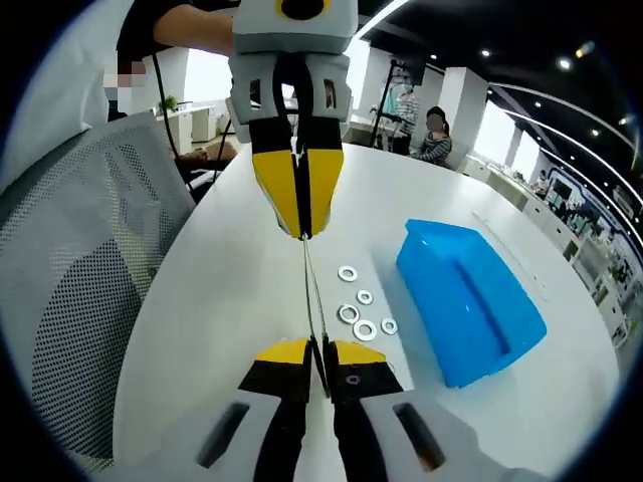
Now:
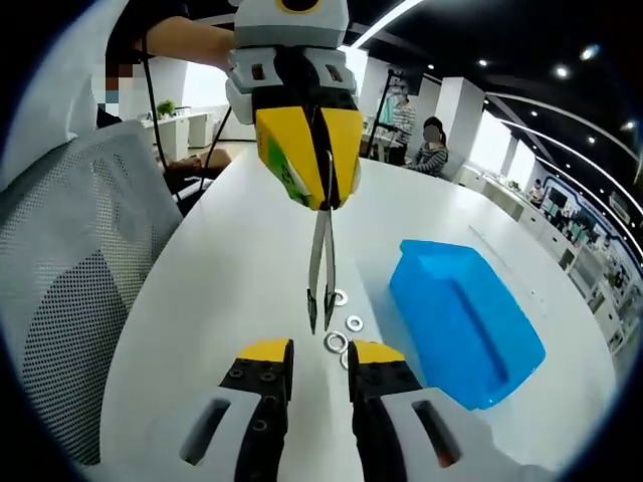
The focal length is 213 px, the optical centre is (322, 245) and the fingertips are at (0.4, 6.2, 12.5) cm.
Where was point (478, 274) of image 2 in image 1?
[481, 254]
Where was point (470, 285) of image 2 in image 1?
[473, 265]
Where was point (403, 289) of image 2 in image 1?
[409, 266]
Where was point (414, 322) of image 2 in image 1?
[420, 297]
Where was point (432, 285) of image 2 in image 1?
[437, 264]
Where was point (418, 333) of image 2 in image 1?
[424, 307]
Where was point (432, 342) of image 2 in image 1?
[438, 314]
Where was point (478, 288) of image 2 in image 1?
[481, 268]
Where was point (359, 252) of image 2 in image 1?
[366, 233]
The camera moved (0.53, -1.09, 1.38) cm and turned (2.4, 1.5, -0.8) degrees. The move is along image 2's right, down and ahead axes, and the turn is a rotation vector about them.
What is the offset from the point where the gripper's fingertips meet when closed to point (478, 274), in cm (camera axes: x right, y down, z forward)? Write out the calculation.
Match in image 1: (481, 254)
Lens distortion: too large to triangulate
Estimated depth ≈ 20.0 cm
Right of the camera ≈ 18.4 cm
Down from the camera ≈ 3.5 cm
From the fingertips = (right, down, depth) - fingertips = (18.4, 3.5, 20.0) - (0.4, 6.2, 12.5) = (18.0, -2.7, 7.5) cm
If I closed now, would that point be between the fingertips? no
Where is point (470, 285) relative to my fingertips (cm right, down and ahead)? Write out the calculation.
Match in image 1: (473, 265)
Lens distortion: too large to triangulate
Estimated depth ≈ 20.9 cm
Right of the camera ≈ 17.9 cm
Down from the camera ≈ 4.9 cm
From the fingertips = (right, down, depth) - fingertips = (17.9, 4.9, 20.9) - (0.4, 6.2, 12.5) = (17.5, -1.3, 8.4) cm
If I closed now, would that point be between the fingertips? no
